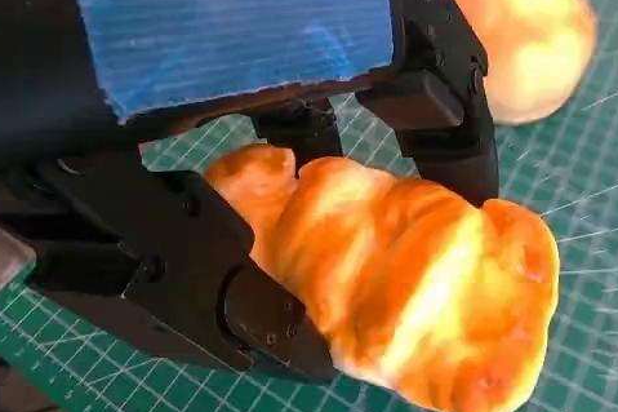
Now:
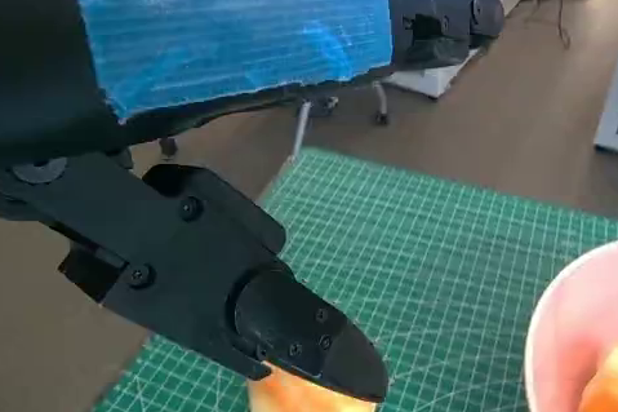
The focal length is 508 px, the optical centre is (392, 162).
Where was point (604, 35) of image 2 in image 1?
out of view
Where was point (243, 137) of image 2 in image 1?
out of view
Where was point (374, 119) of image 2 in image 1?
out of view
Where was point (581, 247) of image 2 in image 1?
out of view
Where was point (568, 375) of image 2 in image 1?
out of view
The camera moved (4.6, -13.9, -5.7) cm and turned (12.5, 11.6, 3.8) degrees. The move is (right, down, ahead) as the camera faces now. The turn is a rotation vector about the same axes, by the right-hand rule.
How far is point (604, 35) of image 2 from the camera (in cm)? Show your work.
Same point in image 1: out of view, so can't triangulate
Estimated depth ≈ 222.3 cm
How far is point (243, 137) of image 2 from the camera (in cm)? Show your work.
Same point in image 1: out of view, so can't triangulate
Estimated depth ≈ 167.8 cm
